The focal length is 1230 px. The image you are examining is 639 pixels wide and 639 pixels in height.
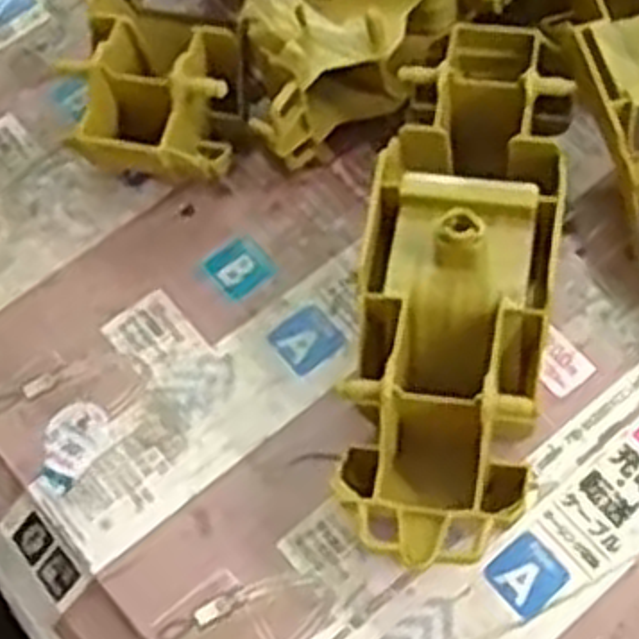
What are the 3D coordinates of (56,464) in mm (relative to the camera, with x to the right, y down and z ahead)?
(-82, 46, 396)

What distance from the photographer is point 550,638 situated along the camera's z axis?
0.355 meters

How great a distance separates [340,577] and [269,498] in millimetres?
34

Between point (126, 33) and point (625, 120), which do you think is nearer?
point (625, 120)

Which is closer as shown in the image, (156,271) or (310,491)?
(310,491)

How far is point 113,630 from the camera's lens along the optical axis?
37.6cm

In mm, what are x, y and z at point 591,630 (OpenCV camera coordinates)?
(80, 91, 353)

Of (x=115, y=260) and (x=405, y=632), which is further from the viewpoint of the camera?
(x=115, y=260)

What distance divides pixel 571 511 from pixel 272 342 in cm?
11.1

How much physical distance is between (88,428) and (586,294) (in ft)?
0.547

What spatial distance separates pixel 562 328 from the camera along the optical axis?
0.393m

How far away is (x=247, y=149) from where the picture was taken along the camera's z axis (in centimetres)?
44.1

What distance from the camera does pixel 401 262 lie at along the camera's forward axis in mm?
362

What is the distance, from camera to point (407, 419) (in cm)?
34.5

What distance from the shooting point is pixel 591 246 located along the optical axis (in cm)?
40.6

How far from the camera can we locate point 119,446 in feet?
1.302

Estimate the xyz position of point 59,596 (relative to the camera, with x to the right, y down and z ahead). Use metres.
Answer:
(-0.079, 0.085, 0.386)

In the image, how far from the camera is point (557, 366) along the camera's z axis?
38.6 centimetres

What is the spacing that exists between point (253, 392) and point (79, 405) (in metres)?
0.056

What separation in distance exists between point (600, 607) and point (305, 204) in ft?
0.555

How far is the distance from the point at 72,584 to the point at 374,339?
0.120m
